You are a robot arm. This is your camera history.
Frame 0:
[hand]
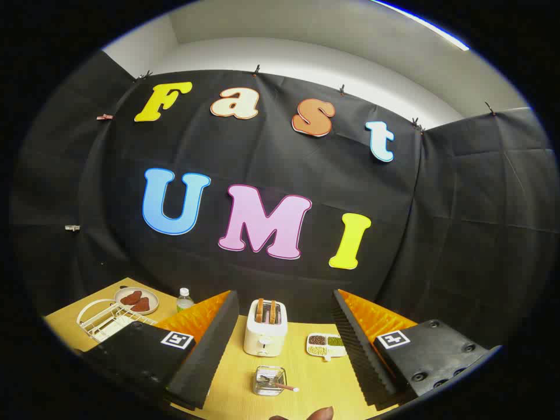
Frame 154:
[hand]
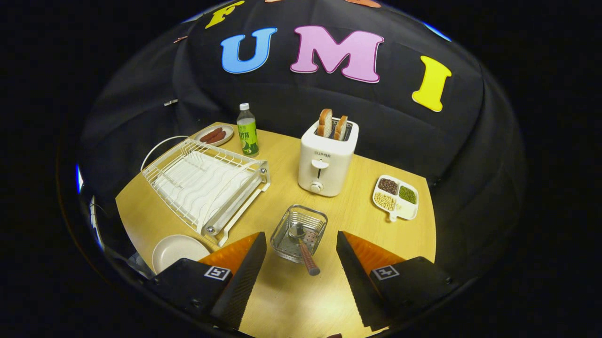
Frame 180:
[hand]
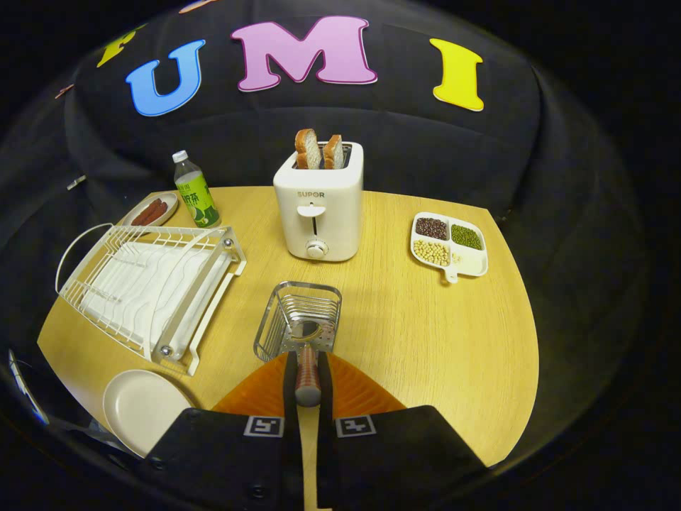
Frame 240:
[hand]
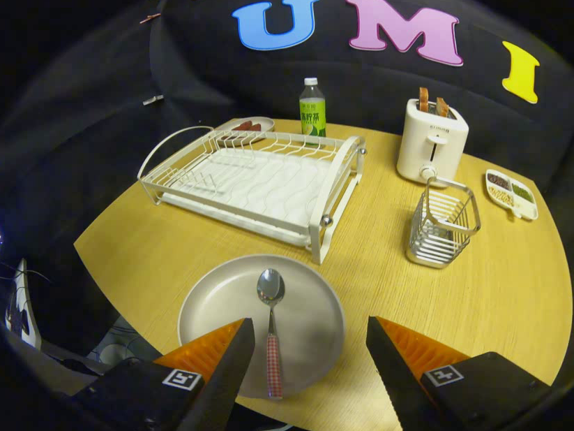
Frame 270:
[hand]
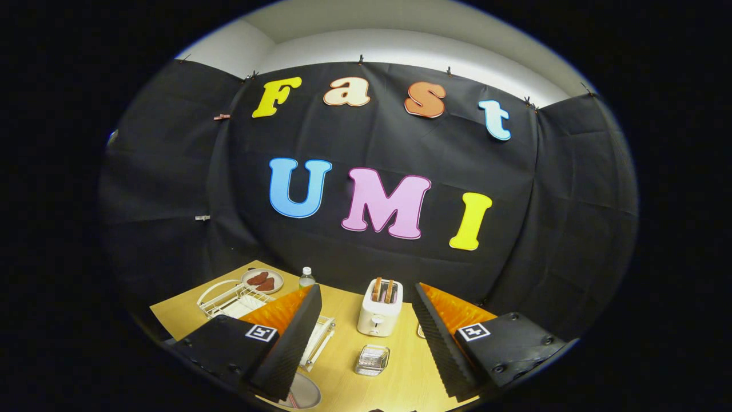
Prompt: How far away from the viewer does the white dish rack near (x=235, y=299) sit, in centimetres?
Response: 50.1cm

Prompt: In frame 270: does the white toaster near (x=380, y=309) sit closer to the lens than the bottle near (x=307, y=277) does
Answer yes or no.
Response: yes

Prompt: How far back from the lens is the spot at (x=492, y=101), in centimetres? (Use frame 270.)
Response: 65.5cm

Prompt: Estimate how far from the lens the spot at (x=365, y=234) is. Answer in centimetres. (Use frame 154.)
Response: 31.4cm

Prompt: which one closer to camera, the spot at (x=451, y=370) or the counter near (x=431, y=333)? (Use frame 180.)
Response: the spot at (x=451, y=370)

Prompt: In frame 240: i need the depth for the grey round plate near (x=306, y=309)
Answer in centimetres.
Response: 24.0cm

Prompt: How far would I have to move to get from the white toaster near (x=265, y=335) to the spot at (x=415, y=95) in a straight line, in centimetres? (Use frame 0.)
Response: 183.2cm

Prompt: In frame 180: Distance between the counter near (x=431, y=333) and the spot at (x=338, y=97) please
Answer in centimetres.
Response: 59.2cm

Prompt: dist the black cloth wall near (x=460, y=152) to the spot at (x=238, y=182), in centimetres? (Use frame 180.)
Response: 65.9cm

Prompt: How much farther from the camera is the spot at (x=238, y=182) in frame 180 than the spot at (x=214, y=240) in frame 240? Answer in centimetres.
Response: 27.7cm

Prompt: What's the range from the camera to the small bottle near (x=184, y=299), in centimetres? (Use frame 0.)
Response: 48.5cm

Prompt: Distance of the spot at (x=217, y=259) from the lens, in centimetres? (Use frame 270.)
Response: 81.9cm

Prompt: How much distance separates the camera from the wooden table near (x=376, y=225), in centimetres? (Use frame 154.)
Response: 33.1cm

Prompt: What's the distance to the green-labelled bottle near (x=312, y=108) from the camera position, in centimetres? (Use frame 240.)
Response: 46.4cm

